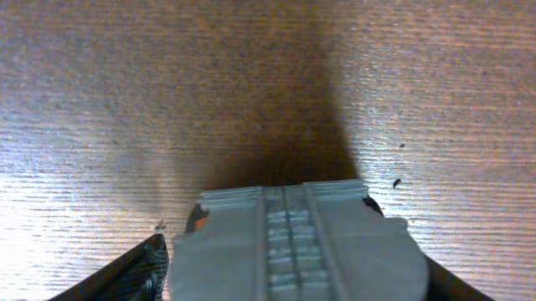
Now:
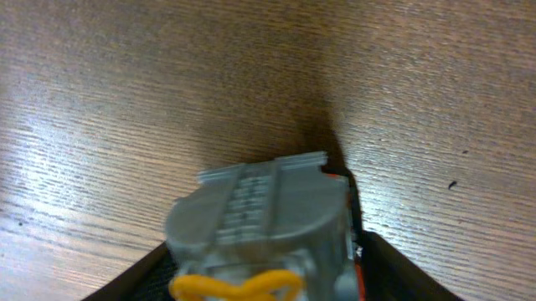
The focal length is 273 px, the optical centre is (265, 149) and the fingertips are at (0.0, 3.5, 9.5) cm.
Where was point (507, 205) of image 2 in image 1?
[457, 194]
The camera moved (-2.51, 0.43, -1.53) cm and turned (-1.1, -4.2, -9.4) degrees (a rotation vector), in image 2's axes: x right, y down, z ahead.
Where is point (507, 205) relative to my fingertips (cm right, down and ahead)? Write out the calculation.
Match in image 1: (457, 194)
Lens distortion: small
With the camera's turn undone = (457, 194) rotated by (1.1, 4.2, 9.4) degrees = (477, 225)
Shift in x = 477 - 507 = -30 px
Pixels from centre = 477 - 265 = 212 px
Depth = (focal length · move right - pixels from centre · move ahead) / shift = (273 · (-2.51) - 212 · (-1.53)) / (-30) = (-685.23 - (-324.36)) / (-30) = -360.87 / (-30) = 12.0 cm
Right of the camera ≈ 10.8 cm
Down from the camera ≈ 2.5 cm
From the fingertips = (right, down, depth) - fingertips = (10.8, 2.5, 12.0) - (0.0, 3.5, 9.5) = (10.8, -1.0, 2.5) cm
Between the fingers? no
